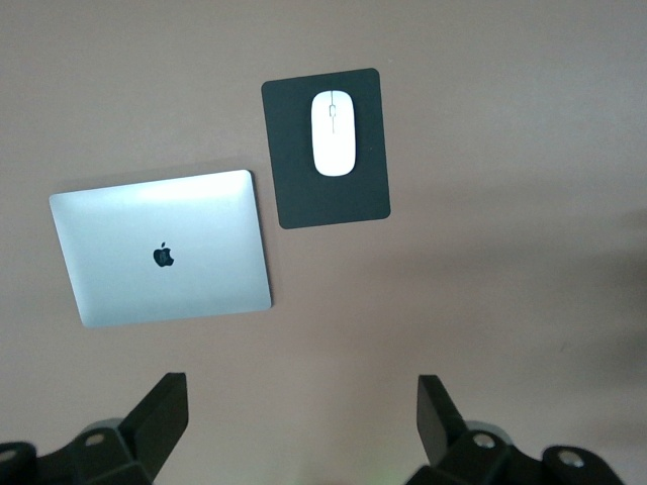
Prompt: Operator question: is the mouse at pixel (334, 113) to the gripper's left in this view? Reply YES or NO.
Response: NO

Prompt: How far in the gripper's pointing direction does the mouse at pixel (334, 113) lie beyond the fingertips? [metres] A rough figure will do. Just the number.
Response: 0.38

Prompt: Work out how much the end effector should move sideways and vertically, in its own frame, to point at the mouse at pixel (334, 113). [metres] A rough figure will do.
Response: right 0.02 / up 0.21

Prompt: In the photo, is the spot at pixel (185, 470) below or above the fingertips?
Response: below

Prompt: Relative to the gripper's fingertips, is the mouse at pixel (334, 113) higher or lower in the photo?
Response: higher

